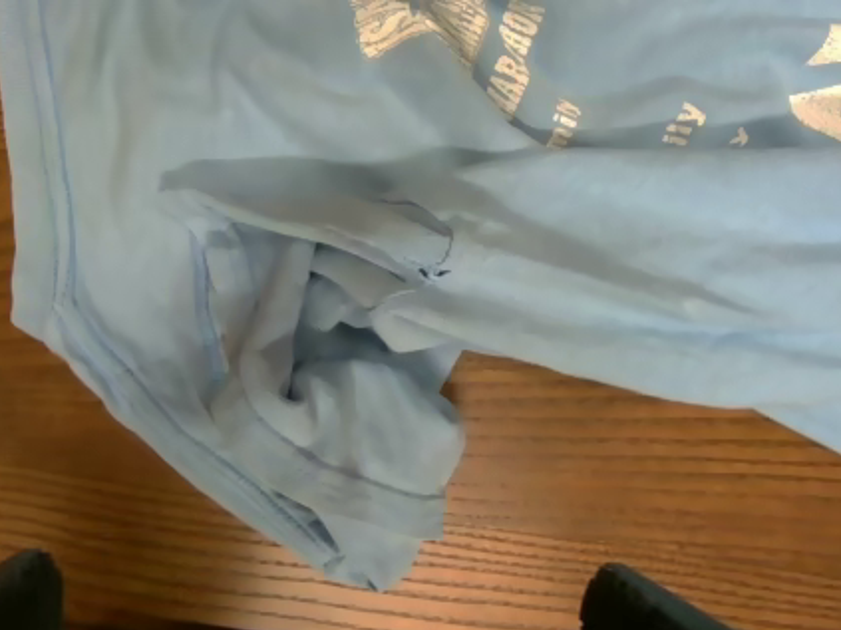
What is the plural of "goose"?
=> Geese
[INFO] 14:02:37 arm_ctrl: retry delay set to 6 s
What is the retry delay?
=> 6 s
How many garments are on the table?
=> One
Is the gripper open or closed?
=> Open
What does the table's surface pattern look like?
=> It has dark wood grain lines running across a brown surface.
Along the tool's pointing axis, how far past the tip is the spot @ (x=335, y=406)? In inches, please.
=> 4.4 inches from the fingertips.
